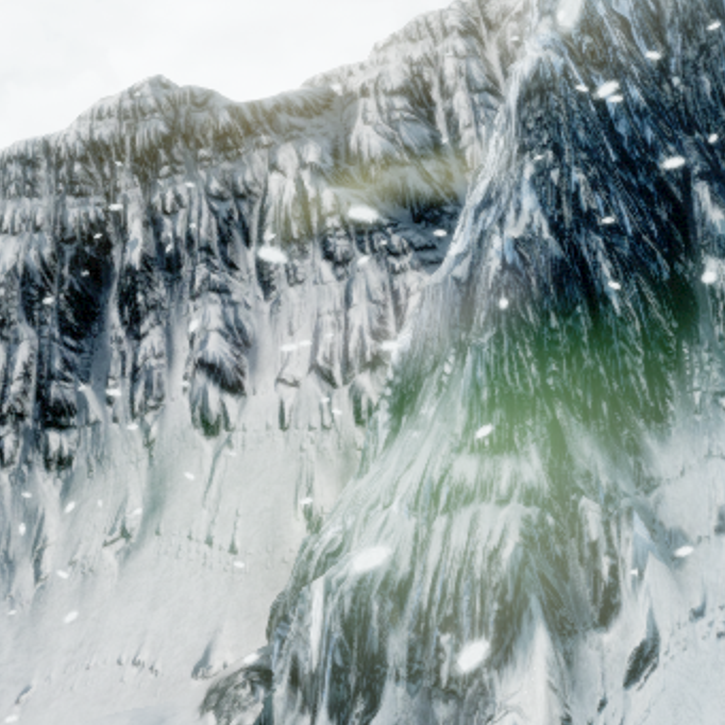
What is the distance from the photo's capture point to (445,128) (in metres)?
9.37

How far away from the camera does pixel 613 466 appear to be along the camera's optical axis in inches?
175

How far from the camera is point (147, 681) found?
18.5 feet

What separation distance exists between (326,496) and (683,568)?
3.31m

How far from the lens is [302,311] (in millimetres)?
7735

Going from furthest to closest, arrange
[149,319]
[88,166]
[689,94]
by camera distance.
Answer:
[88,166] → [149,319] → [689,94]

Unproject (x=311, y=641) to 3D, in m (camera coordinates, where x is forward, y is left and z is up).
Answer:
(4.44, 0.30, -1.61)

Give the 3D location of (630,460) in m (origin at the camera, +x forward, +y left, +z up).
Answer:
(4.45, -1.71, -0.59)

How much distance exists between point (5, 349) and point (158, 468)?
2.36 m

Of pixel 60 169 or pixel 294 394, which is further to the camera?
pixel 60 169

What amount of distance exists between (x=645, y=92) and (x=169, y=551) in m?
6.20

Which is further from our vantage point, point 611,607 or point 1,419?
point 1,419

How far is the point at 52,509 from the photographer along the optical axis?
713 centimetres

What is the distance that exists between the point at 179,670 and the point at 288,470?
1837 millimetres

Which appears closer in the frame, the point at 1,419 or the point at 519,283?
the point at 519,283

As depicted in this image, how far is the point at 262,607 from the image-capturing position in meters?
5.89

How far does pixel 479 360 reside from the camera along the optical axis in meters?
4.98

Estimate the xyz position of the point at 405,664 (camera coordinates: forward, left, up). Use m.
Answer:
(4.14, -0.25, -1.64)

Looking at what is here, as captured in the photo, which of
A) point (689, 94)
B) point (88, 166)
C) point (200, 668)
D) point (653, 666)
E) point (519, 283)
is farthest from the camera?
point (88, 166)

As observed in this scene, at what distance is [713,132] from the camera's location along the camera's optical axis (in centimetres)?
582

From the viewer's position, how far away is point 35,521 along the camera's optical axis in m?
7.06

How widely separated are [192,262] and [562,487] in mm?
5386

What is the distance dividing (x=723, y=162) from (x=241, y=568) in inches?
215
